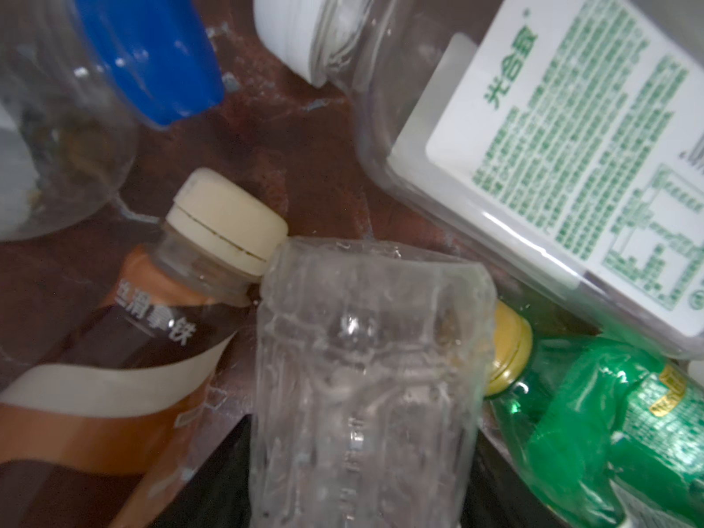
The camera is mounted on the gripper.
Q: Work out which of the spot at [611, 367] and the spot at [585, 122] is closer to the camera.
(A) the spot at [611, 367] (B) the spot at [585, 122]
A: B
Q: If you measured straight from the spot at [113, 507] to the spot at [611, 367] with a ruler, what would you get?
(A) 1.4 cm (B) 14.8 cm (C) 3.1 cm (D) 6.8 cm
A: B
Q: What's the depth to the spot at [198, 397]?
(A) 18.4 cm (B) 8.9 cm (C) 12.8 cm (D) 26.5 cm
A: B
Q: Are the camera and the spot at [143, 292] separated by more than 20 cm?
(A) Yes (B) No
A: B
